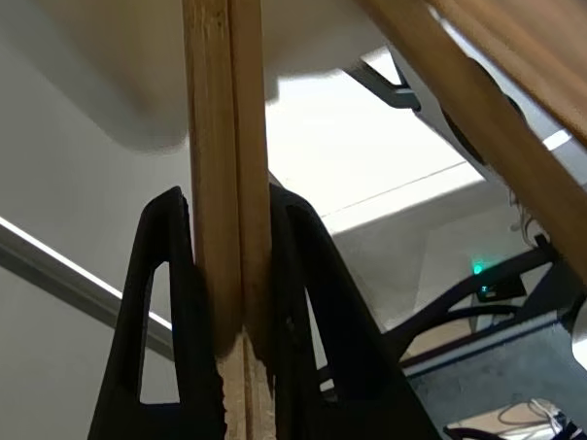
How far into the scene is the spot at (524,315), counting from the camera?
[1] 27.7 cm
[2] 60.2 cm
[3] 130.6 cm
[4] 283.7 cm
1
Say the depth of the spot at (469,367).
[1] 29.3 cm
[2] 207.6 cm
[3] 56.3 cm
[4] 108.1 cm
1
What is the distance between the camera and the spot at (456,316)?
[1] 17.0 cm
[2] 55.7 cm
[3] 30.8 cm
3
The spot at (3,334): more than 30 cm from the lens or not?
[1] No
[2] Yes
2
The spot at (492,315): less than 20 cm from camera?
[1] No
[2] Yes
1
